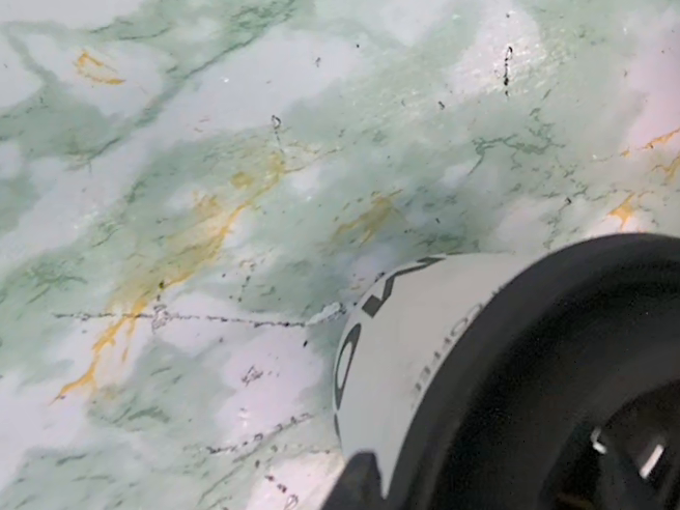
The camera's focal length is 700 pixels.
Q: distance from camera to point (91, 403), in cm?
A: About 20.1cm
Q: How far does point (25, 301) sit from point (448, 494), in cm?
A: About 13.0cm
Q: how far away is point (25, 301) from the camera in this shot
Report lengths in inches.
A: About 7.7in
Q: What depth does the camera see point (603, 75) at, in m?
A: About 0.222m
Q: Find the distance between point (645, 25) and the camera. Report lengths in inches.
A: About 8.8in
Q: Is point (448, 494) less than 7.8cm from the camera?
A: No
